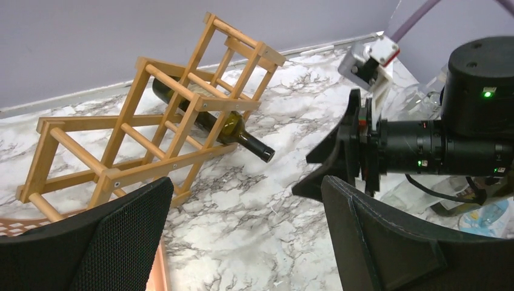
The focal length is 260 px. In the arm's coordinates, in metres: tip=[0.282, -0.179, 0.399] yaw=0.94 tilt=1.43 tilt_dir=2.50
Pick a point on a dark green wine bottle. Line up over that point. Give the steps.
Dark green wine bottle: at (226, 125)
Where the gripper would land: (230, 272)
Offset right in the image ≈ -0.024 m
Offset up in the image ≈ 0.249 m
Image right, in the arm's axes = (cos(yaw), sin(yaw)) = (cos(0.94), sin(0.94)) = (0.590, 0.808)
Image up, in the arm's axes = (-sin(yaw), cos(yaw)) = (-0.808, 0.590)
Move = offset right * image right + offset up * image up = -0.024 * (0.590, 0.808) + 0.249 * (-0.808, 0.590) = (-0.215, 0.128) m
Target = tip + move = (0.282, -0.179) + (-0.215, 0.128) = (0.067, -0.051) m
Length of the move = sqrt((-0.215)^2 + 0.128^2) = 0.250 m
Lined up before moving (within 0.02 m)? 0.250 >= 0.02, so no
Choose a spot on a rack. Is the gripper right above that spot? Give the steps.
Rack: at (163, 127)
Where the gripper would land: (230, 272)
Offset right in the image ≈ -0.146 m
Offset up in the image ≈ 0.246 m
Image right, in the arm's axes = (cos(yaw), sin(yaw)) = (cos(0.94), sin(0.94)) = (0.590, 0.808)
Image up, in the arm's axes = (-sin(yaw), cos(yaw)) = (-0.808, 0.590)
Move = offset right * image right + offset up * image up = -0.146 * (0.590, 0.808) + 0.246 * (-0.808, 0.590) = (-0.285, 0.027) m
Target = tip + move = (0.282, -0.179) + (-0.285, 0.027) = (-0.003, -0.152) m
Length of the move = sqrt((-0.285)^2 + 0.027^2) = 0.286 m
Lined up (within 0.02 m)? 0.286 >= 0.02, so no
